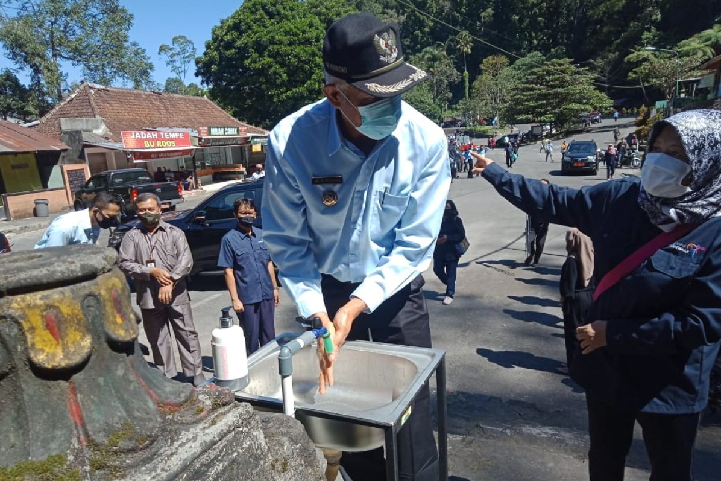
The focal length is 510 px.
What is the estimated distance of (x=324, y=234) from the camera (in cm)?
204

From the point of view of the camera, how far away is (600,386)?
2156mm

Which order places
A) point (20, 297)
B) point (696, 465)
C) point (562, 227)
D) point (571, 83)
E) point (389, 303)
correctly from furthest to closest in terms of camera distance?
point (571, 83)
point (562, 227)
point (696, 465)
point (389, 303)
point (20, 297)

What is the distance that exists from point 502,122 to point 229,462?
5174cm

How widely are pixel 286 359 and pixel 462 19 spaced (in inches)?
2947

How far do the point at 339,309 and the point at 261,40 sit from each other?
3279 centimetres

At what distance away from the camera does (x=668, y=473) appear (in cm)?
207

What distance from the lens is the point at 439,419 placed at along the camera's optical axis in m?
2.20

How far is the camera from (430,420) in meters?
2.07

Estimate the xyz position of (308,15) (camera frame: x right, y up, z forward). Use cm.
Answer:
(-339, 1456, 3295)

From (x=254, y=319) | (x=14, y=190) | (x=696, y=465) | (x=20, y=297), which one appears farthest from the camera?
(x=14, y=190)

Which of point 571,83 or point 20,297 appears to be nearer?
point 20,297

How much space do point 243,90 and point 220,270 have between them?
89.6 ft

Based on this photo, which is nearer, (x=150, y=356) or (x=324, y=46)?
(x=324, y=46)

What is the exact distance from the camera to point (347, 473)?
2.19m

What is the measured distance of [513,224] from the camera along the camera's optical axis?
41.4 feet

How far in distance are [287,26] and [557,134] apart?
81.3ft

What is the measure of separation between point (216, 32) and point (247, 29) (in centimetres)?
238

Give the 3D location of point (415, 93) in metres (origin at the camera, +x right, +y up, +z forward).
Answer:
(6.05, 16.25, 56.26)

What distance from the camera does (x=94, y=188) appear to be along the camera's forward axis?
60.8ft

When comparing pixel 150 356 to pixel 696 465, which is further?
pixel 150 356

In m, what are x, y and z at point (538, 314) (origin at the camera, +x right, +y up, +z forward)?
(2.33, -0.97, 6.66)

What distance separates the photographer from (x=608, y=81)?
52.1 m
